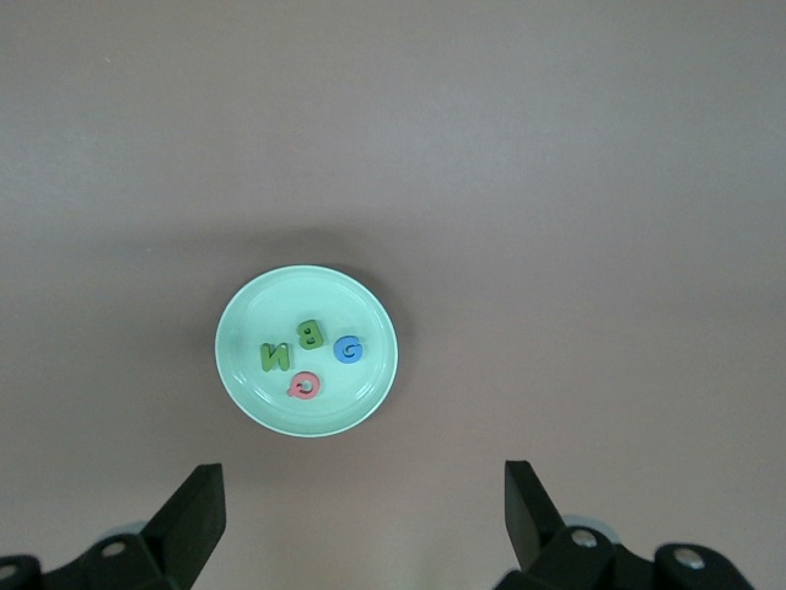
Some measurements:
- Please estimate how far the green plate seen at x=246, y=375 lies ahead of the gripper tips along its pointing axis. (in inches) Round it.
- approx. 15 inches
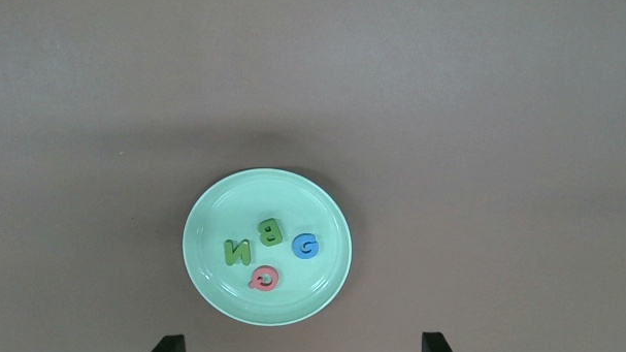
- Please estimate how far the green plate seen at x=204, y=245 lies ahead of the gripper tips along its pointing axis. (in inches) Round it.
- approx. 13 inches
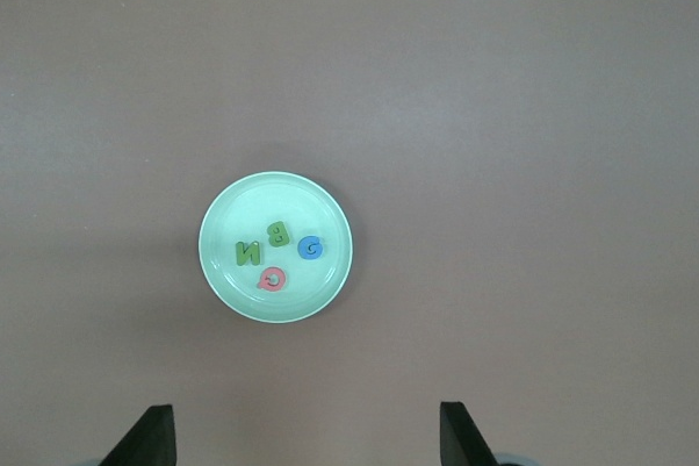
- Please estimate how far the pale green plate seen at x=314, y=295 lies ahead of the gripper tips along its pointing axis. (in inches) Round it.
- approx. 17 inches
